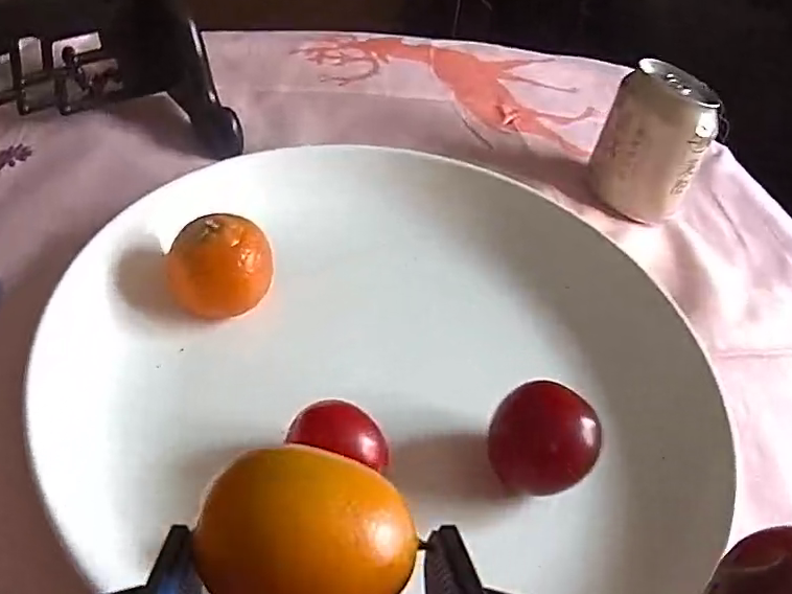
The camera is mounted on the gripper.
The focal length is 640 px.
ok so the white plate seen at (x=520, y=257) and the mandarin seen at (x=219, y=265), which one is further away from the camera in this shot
The white plate, by depth.

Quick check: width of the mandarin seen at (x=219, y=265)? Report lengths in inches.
Looks like 1.6 in.

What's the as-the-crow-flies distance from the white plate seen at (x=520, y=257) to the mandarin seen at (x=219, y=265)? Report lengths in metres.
That's roughly 0.142 m.

